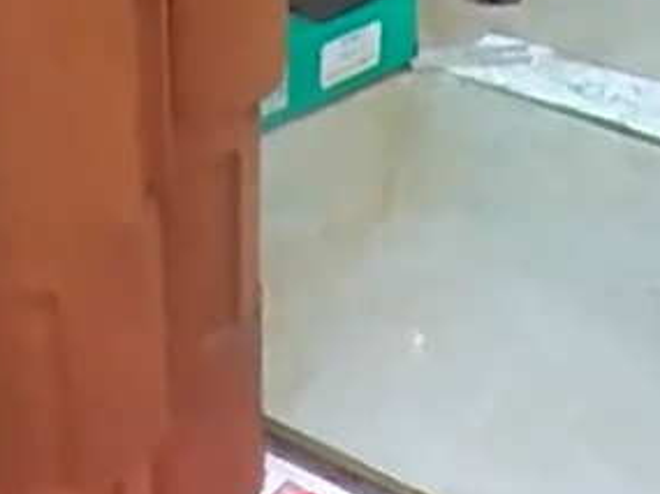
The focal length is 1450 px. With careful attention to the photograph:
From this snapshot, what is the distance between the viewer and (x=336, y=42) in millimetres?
846

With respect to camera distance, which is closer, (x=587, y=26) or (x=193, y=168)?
(x=193, y=168)

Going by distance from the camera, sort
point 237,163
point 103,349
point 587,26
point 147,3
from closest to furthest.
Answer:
point 147,3
point 103,349
point 237,163
point 587,26

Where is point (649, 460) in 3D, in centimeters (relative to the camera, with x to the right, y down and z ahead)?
(13.7, 9.2, 63.2)

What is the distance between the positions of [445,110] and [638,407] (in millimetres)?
267

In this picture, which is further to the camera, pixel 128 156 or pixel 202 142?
pixel 202 142

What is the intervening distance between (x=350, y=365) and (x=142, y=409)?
0.19 m

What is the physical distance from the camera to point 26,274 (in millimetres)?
443

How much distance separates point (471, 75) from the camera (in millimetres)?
905

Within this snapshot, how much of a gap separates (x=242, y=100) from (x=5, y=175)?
107 millimetres

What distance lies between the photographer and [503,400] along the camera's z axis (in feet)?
2.19

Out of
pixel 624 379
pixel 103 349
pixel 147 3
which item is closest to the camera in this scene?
pixel 147 3

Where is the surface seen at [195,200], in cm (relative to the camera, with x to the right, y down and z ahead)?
(-4.8, -1.7, 51.8)

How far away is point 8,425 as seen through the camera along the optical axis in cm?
47.1

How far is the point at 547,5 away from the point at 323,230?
289 millimetres

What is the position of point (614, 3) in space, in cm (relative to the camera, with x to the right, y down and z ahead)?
(18.2, -15.5, 95.7)

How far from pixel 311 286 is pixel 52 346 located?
279 millimetres

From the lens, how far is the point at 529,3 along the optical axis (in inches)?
38.22

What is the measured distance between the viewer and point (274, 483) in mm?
631

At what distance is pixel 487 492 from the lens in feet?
2.04

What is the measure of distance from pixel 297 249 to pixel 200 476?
0.18 meters

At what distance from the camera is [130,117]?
430mm

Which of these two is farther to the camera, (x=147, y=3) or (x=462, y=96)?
(x=462, y=96)
